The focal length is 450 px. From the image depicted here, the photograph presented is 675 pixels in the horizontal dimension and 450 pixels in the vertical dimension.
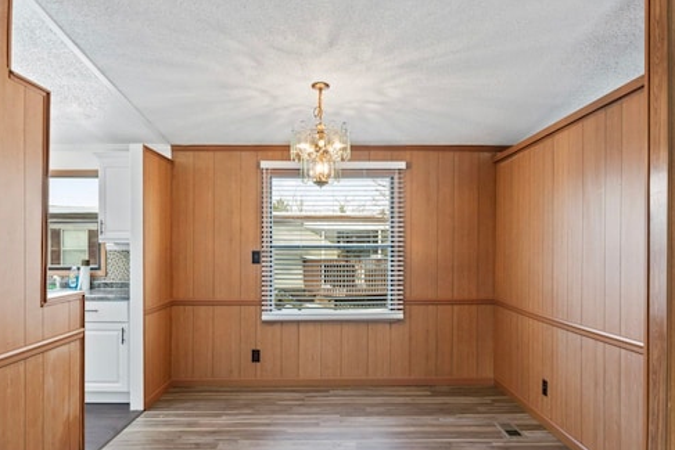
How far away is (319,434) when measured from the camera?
3.23 metres

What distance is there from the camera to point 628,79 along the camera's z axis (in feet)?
9.77

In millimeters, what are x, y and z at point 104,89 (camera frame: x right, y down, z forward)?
(-1652, -959, 3286)

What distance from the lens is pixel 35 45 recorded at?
9.05 feet

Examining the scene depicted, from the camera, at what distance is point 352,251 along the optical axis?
179 inches

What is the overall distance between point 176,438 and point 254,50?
8.78ft

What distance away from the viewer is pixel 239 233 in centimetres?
450

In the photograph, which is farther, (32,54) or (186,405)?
(186,405)

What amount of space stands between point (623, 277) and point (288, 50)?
7.58 feet

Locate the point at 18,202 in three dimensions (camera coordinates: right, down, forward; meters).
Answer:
(-1.57, -0.11, 2.25)

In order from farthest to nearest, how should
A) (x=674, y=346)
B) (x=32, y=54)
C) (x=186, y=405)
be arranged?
(x=186, y=405) → (x=32, y=54) → (x=674, y=346)

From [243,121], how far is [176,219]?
4.26 feet

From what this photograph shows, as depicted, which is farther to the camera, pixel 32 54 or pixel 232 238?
pixel 232 238

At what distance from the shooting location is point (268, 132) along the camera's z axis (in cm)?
418

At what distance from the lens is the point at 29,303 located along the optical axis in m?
2.30

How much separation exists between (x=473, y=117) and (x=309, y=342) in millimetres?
2575

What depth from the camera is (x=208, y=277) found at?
4492mm

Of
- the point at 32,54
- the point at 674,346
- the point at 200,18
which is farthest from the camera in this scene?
the point at 32,54

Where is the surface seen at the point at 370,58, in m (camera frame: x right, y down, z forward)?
(0.20, -1.01, 2.81)

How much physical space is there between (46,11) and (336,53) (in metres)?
1.52

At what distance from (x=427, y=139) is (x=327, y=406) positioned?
2.62m

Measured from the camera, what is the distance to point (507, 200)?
4280 millimetres

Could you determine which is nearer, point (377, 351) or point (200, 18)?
point (200, 18)
